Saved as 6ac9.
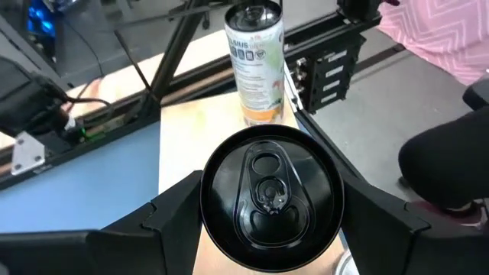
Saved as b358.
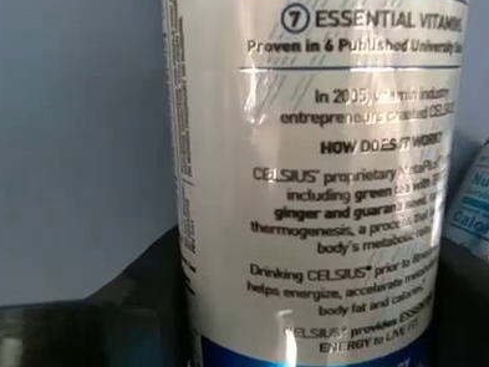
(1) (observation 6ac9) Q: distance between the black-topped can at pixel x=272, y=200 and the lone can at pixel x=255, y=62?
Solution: about 0.210 m
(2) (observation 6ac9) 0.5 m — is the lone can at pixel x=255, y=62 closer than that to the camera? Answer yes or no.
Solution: yes
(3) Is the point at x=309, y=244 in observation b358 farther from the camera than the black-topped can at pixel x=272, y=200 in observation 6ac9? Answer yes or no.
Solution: no
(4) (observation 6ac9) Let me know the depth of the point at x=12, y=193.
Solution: about 0.410 m
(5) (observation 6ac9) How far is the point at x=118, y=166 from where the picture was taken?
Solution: about 0.422 m
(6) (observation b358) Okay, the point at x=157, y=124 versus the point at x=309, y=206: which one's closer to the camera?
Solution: the point at x=309, y=206
